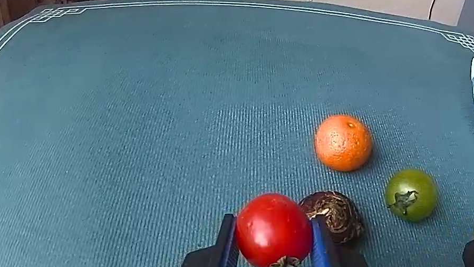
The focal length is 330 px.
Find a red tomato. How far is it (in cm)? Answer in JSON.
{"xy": [273, 232], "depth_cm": 10.5}
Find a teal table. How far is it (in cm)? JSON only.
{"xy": [91, 125], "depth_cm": 22.5}
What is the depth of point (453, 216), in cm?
21.0
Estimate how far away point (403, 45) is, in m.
0.40
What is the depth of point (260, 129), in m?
0.25
